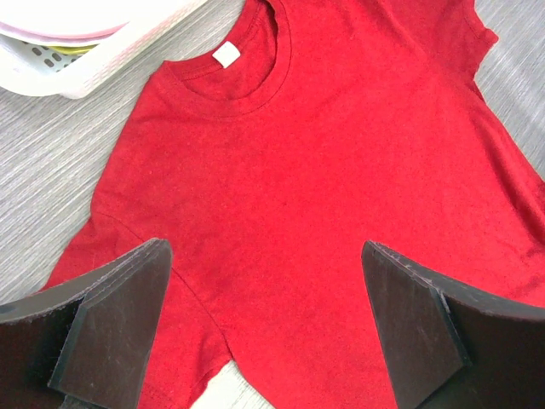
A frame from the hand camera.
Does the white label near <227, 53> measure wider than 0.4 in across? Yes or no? Yes.
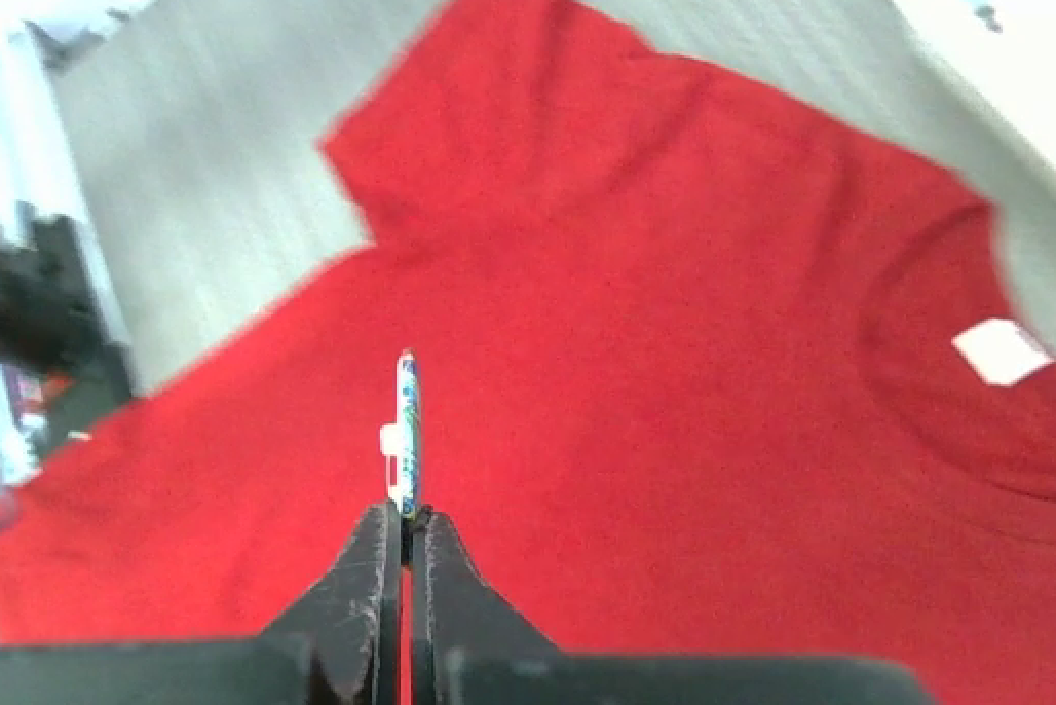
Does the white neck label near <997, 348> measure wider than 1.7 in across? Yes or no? No.
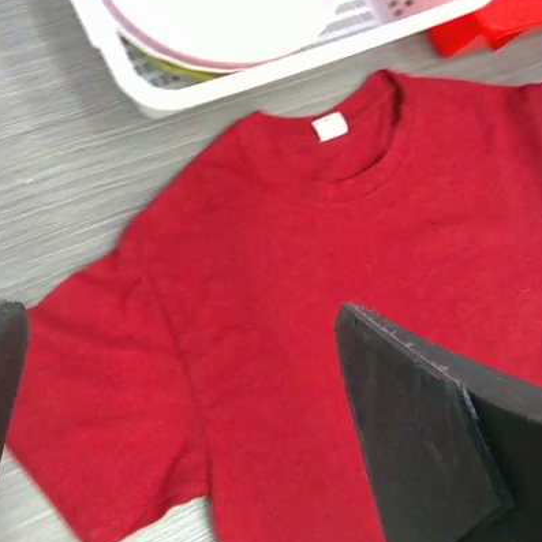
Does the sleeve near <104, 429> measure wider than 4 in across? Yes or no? Yes.
